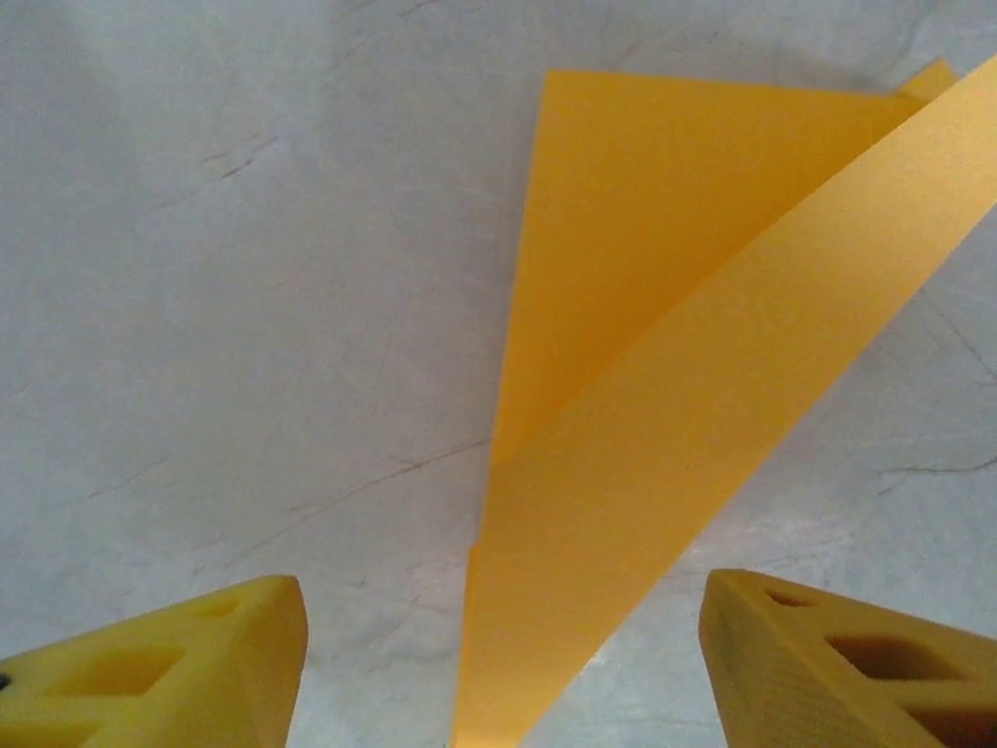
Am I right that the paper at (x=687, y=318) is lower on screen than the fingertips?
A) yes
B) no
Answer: B
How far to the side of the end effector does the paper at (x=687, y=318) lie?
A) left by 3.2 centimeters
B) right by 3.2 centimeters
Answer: B
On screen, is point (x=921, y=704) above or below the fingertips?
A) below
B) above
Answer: A
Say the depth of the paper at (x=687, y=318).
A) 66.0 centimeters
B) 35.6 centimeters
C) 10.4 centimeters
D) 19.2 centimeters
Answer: C
